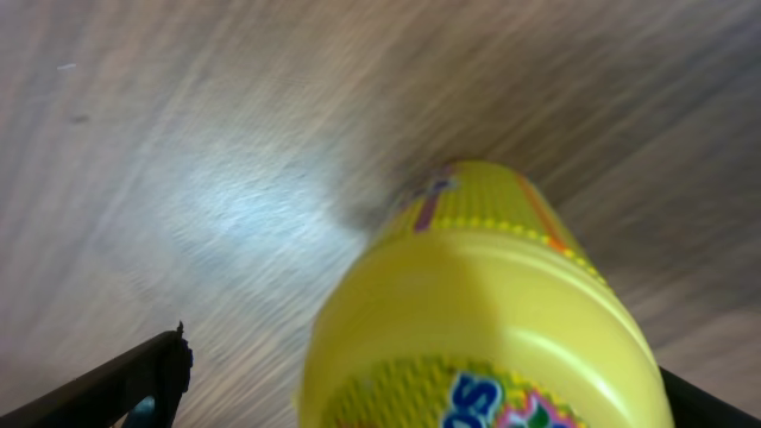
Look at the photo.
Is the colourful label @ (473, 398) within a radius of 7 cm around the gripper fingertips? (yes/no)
yes
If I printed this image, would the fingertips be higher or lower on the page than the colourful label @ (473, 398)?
higher
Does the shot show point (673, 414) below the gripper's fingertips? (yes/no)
yes
